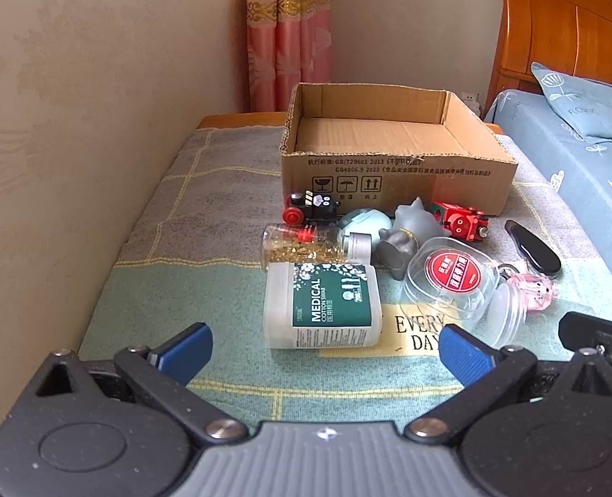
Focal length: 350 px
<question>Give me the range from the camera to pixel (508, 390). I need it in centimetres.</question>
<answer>6.9 cm</answer>
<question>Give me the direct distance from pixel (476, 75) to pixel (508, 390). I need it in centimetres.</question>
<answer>162.5 cm</answer>
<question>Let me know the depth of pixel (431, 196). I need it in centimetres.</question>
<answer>34.7 cm</answer>
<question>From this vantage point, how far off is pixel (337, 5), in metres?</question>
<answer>1.147 m</answer>
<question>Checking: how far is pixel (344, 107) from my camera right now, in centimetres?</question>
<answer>52.1 cm</answer>
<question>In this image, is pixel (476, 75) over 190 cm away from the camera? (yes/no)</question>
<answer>no</answer>
